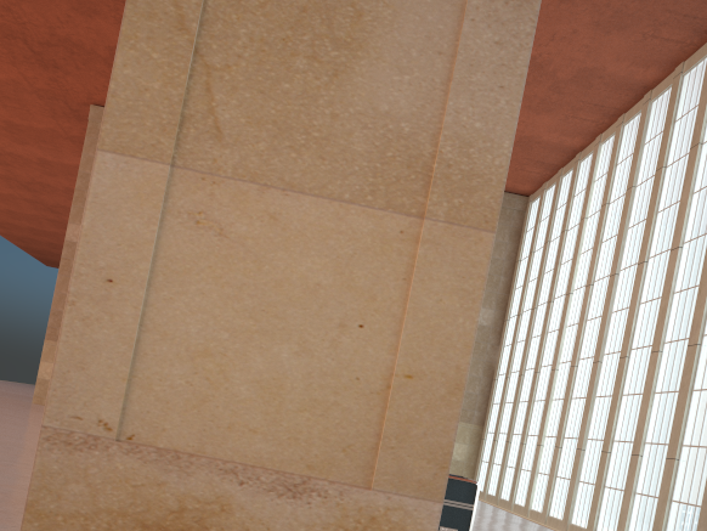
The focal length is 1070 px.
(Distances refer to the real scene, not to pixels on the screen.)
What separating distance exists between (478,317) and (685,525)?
24.7 m

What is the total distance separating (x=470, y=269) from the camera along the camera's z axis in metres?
8.15

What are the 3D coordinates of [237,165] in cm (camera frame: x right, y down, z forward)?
(-86, -73, 816)

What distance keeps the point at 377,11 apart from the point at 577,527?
34572 millimetres

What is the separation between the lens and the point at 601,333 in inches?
1674

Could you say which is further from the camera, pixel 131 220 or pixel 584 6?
pixel 584 6

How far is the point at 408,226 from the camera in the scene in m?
8.19

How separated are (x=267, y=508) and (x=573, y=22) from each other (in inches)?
1333

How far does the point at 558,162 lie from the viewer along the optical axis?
5591 centimetres

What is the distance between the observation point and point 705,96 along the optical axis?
3709 centimetres

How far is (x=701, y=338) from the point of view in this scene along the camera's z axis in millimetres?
32324

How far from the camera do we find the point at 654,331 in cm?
3691

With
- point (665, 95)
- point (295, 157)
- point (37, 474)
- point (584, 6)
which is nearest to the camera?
point (37, 474)

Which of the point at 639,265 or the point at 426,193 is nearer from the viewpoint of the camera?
the point at 426,193

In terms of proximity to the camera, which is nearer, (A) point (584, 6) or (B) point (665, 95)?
(A) point (584, 6)

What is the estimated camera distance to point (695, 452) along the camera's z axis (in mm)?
30784

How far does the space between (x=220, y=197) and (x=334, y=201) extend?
849mm

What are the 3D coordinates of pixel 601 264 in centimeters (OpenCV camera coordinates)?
(1034, -2, 4534)

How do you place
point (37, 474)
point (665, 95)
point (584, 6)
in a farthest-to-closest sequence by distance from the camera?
1. point (665, 95)
2. point (584, 6)
3. point (37, 474)

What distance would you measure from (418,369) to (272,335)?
1117mm

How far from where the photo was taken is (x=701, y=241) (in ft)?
113

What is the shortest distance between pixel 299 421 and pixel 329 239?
4.50 feet

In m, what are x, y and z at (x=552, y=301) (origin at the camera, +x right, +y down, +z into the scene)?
(9.58, 1.78, 52.29)
